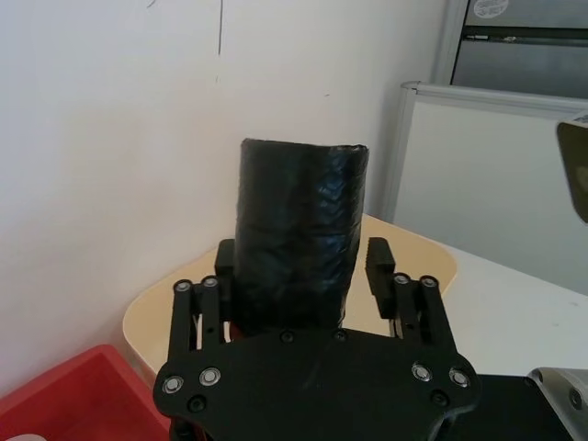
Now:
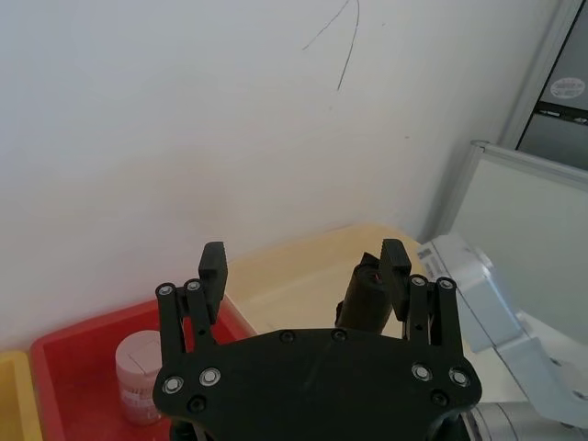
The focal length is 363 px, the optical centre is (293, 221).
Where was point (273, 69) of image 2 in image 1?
[113, 41]
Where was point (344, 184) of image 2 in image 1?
hidden
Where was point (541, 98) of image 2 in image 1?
[466, 22]
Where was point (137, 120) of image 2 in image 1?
out of view
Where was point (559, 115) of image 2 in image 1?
[488, 37]
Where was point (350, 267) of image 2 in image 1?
hidden
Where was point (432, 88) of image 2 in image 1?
[343, 31]
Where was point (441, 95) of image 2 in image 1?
[356, 37]
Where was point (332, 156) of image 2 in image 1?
[238, 137]
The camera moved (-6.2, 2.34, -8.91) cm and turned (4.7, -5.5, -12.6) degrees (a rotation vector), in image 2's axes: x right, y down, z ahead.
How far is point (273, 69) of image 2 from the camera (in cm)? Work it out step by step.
Same point in image 1: (113, 41)
Lens distortion: small
Without the rotation = (113, 41) rotated by (-4.7, 5.5, 12.6) degrees = (197, 54)
Parallax in x = 197 − 273 = -76 px
Pixels from centre = 197 − 293 = -96 px
Depth = (focal length × move right − pixels from centre × move ahead) / parallax = (363 × (-6.2) − (-96) × (-8.91)) / (-76) = (-2250.6 − 855.36) / (-76) = -3105.96 / (-76) = 40.9 cm
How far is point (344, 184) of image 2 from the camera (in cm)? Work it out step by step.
Same point in image 1: hidden, so can't triangulate
Depth by eye ≈ 59.3 cm
